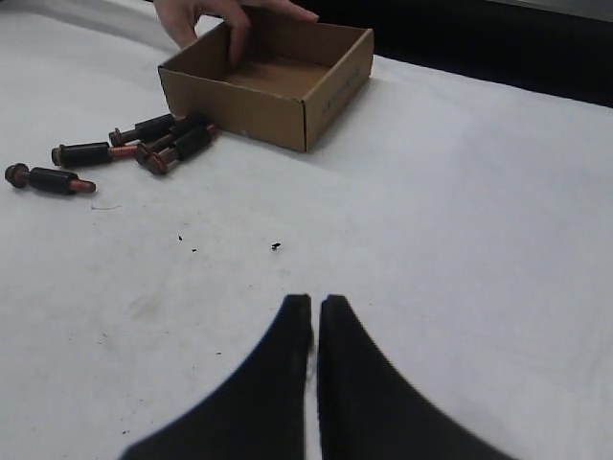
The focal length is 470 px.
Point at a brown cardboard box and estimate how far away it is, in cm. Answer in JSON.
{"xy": [301, 72], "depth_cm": 52.0}
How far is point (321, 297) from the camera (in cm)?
31.0
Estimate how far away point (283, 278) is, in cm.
32.3
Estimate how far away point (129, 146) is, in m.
0.42
